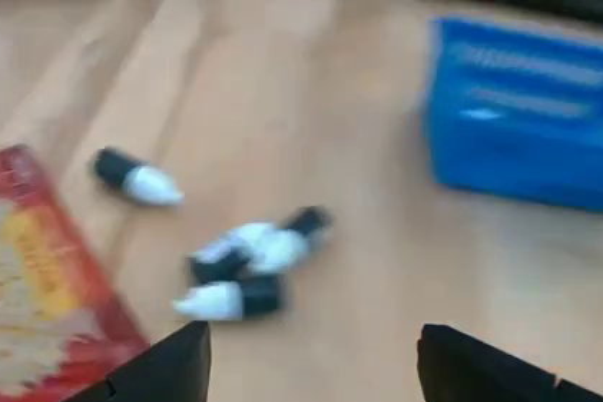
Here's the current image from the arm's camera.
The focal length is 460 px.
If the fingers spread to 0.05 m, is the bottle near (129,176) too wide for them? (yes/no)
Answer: No.
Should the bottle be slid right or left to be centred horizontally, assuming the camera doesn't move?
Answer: Right.
